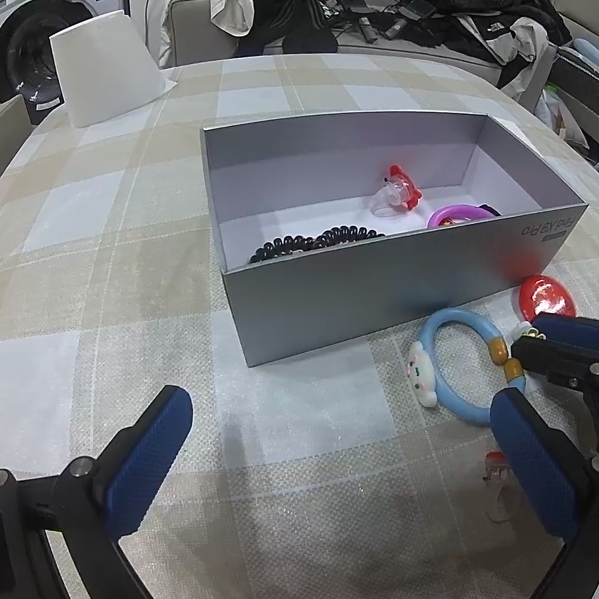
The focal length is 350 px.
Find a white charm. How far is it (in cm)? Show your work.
Location: (419, 366)
Edge pixels: (411, 345), (433, 407)
Apparent size = √((433 - 411)² + (407 - 345)²) = 66 px
True size ≈ 2.8 cm
Distance from the camera = focal length × true size / apparent size = 350 × 2.8 / 66 = 14.8 cm
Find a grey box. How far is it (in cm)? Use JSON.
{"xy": [306, 174], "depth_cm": 19.1}
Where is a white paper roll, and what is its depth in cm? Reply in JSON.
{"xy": [107, 72], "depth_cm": 24.6}
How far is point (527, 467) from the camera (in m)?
0.076
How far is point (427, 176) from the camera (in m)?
0.224
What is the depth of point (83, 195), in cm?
20.5
